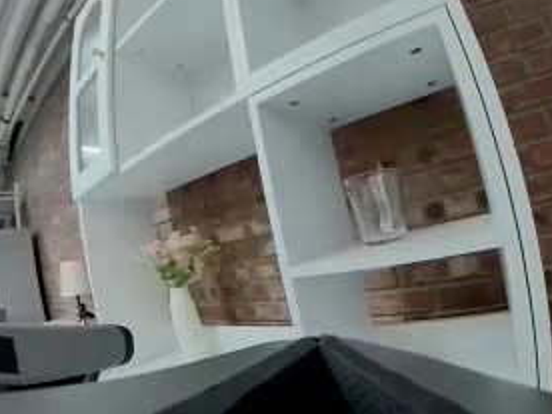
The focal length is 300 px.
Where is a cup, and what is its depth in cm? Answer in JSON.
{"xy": [377, 207], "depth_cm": 39.6}
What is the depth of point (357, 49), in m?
0.344
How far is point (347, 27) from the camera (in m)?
0.348
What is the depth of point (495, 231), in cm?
27.6
